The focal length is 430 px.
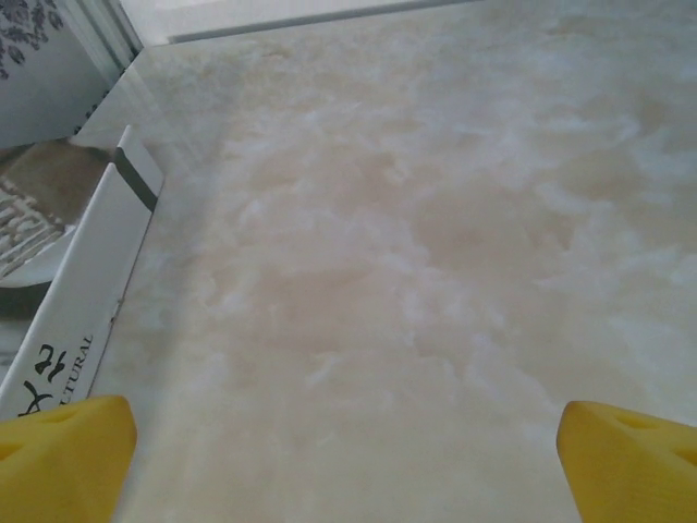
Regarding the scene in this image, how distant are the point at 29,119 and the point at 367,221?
1.077 ft

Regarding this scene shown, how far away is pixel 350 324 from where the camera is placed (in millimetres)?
185

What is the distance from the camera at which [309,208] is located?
0.758ft

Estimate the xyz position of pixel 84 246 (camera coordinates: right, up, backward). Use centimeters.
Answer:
(-11.9, 0.8, -19.6)

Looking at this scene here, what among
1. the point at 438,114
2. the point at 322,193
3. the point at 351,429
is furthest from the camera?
the point at 438,114

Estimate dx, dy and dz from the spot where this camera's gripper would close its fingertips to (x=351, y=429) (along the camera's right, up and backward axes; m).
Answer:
(0.003, -0.027, -0.064)

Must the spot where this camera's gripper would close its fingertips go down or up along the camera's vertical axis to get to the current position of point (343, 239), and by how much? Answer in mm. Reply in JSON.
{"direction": "up", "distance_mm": 47}

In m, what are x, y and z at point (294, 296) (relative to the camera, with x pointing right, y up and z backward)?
(-0.022, -0.015, -0.199)

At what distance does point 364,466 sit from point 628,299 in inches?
4.74

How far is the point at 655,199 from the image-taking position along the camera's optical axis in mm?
191

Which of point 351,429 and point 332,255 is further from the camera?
point 332,255

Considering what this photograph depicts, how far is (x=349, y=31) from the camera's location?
34.4cm

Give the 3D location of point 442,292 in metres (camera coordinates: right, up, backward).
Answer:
(0.044, -0.012, -0.185)

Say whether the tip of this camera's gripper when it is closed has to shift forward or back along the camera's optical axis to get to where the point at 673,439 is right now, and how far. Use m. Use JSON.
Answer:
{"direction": "back", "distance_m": 0.022}

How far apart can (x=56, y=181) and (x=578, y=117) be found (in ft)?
0.927

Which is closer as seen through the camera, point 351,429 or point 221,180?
point 351,429

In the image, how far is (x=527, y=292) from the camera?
177 mm

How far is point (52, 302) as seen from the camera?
0.573 feet

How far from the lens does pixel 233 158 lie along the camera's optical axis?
0.894 feet

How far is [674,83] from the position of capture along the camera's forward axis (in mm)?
233

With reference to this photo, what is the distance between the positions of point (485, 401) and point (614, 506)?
79 mm

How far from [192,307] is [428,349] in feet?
0.372

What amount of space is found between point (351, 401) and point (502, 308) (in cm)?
7.2

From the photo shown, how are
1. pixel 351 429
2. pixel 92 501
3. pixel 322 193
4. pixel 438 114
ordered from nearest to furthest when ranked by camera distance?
pixel 92 501 → pixel 351 429 → pixel 322 193 → pixel 438 114

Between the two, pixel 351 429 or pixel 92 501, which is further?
pixel 351 429

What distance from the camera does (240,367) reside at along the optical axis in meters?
0.182

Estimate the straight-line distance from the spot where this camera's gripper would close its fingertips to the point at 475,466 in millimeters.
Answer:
74
